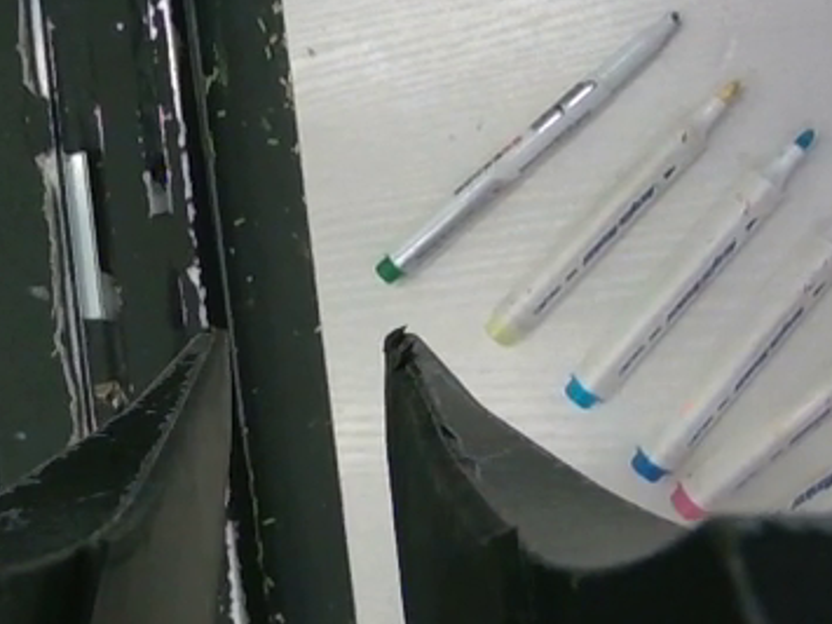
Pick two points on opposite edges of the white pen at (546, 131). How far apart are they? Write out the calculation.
Real size ~ 12.9 cm
Edges: (383, 276), (678, 15)
Size in pixels = sqrt((678 - 383)**2 + (276 - 15)**2) = 394 px
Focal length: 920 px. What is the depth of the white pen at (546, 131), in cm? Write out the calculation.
Distance = focal length * real size / size in pixels = 920 * 12.9 / 394 = 30.1 cm
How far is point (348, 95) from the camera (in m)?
0.34
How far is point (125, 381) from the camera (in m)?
0.38
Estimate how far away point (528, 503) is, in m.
0.08
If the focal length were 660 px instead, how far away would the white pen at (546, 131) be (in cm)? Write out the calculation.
Distance = focal length * real size / size in pixels = 660 * 12.9 / 394 = 21.6 cm
